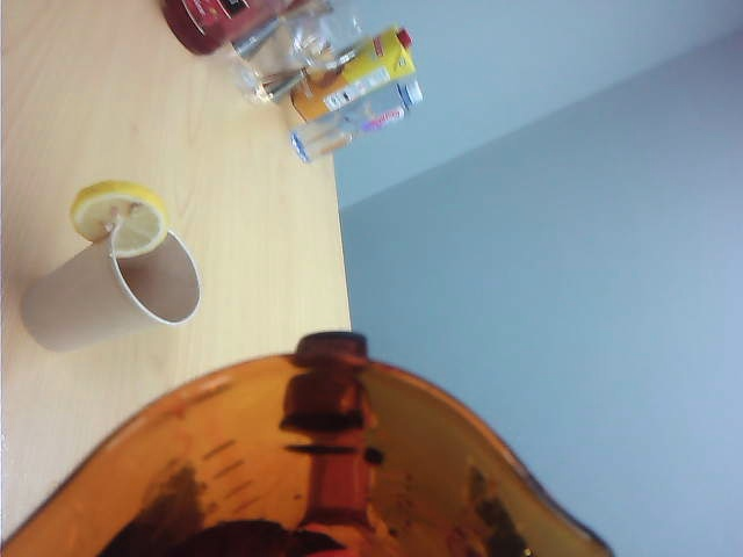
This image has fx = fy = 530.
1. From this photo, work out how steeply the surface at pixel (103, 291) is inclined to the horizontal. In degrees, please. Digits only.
80
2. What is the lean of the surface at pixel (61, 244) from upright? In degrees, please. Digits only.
90
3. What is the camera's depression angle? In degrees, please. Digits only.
17
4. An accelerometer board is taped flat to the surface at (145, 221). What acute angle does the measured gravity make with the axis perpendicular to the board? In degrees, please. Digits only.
77
